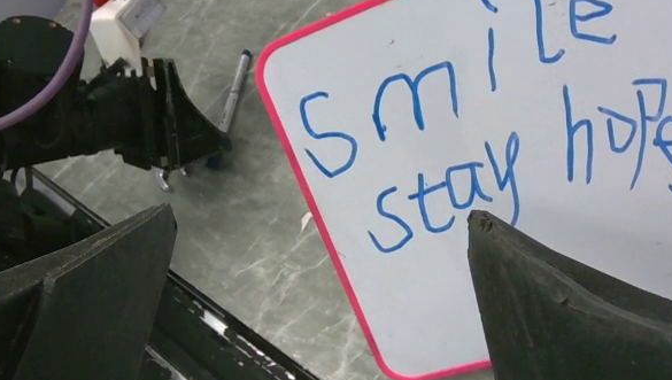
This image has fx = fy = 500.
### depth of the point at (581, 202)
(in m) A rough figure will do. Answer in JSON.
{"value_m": 0.33}

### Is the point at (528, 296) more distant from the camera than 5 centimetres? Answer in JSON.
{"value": true}

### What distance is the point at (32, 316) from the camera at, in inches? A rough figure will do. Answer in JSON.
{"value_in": 3}

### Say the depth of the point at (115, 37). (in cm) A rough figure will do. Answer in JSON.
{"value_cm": 40}

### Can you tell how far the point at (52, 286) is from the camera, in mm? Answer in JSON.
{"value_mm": 87}

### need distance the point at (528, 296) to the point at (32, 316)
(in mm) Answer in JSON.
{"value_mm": 88}

